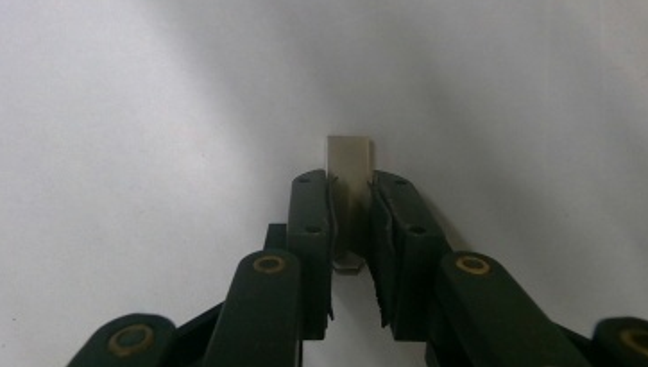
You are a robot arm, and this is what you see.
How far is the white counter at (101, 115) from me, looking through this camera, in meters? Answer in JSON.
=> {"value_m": 0.113}
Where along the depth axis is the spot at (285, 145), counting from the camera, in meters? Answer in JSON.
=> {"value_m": 0.112}
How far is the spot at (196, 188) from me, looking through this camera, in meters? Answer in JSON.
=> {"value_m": 0.110}
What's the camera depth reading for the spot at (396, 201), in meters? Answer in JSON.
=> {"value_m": 0.086}
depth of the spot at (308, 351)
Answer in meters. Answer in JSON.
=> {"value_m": 0.105}
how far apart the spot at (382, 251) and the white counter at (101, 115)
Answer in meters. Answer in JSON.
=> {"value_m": 0.090}
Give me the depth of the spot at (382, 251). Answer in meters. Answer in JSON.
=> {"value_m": 0.086}
